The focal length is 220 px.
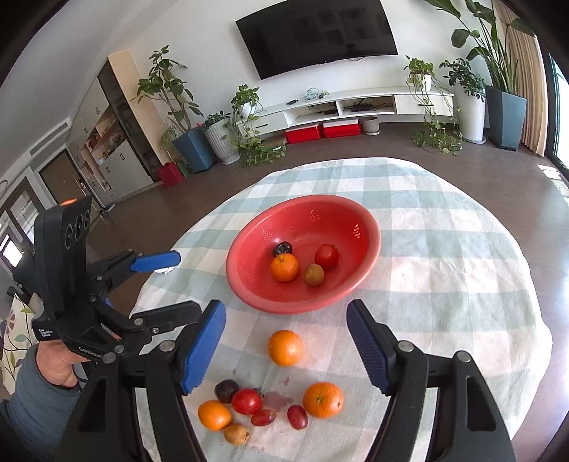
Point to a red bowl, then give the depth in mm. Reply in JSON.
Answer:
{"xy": [285, 306], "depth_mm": 206}

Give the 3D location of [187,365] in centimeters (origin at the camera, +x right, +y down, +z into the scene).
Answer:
(-3.5, 4.3, 6.5)

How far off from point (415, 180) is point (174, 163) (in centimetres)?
284.5

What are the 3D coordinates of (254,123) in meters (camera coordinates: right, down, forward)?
(-0.294, -1.193, 1.843)

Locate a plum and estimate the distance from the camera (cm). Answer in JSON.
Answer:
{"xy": [226, 390], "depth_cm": 19.4}

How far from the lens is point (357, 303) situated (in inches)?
4.39

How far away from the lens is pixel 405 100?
1.237m

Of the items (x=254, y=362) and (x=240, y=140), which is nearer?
(x=254, y=362)

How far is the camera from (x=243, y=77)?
1.751m

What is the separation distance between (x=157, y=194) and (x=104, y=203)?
2990 millimetres

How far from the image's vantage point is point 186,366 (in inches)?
2.53

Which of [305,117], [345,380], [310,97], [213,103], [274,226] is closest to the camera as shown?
[345,380]

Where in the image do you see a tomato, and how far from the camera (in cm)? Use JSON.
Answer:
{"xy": [246, 401], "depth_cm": 17.6}

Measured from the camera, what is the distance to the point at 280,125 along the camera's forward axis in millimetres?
1826

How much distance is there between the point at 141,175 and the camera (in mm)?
2946

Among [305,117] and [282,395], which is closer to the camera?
[282,395]

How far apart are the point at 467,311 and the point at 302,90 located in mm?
2268

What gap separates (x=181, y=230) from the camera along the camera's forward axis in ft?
5.362

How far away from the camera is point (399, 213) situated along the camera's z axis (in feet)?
1.050

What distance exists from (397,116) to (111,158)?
14.699 feet

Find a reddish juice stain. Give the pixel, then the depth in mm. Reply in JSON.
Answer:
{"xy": [276, 396], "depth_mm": 194}
